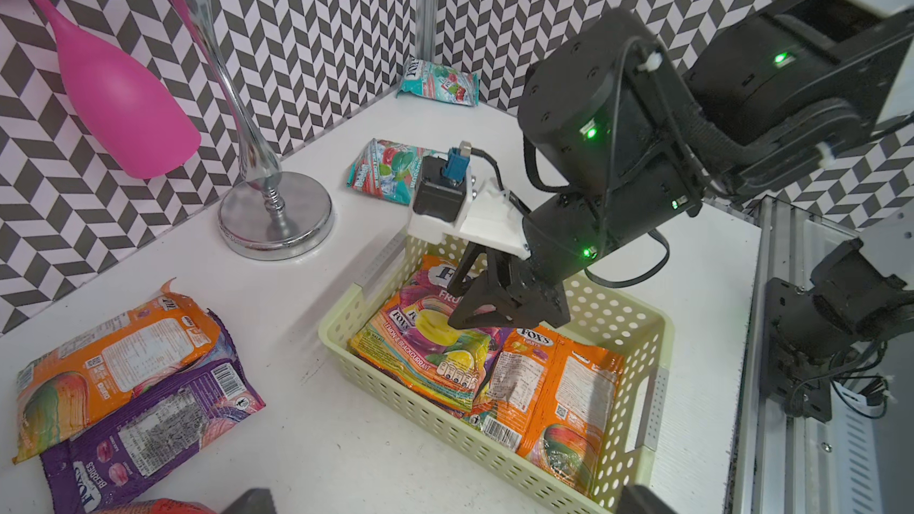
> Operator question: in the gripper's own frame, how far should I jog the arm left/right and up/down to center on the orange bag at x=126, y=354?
In the gripper's own frame, pointing the fingers straight at the orange bag at x=126, y=354 calls for a shift of 28.0 centimetres left and 11.4 centimetres down.
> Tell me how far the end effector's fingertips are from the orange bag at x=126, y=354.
The fingertips are 36.9 centimetres from the orange bag at x=126, y=354.
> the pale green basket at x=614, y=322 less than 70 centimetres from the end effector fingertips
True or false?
true
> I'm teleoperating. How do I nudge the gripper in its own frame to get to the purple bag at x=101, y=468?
In the end effector's own frame, reaching the purple bag at x=101, y=468 takes a move of 27.6 centimetres left, 17.6 centimetres down and 14.6 centimetres forward.
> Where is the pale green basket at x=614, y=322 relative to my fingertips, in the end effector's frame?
The hand-frame displacement from the fingertips to the pale green basket at x=614, y=322 is 20.3 centimetres right, 11.8 centimetres down and 27.1 centimetres forward.
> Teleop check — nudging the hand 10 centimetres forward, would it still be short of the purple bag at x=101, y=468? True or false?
true
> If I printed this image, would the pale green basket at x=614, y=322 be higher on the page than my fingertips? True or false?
True.
